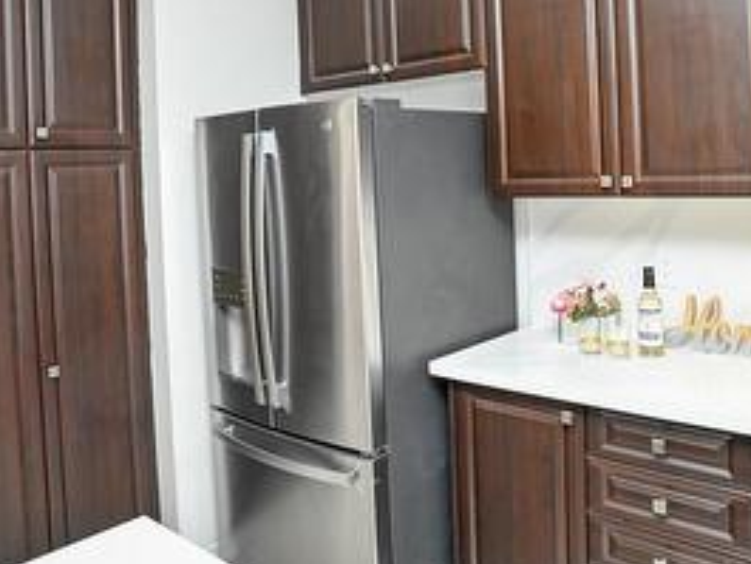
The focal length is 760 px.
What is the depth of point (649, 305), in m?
2.318
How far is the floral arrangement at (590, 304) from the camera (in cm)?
250.6
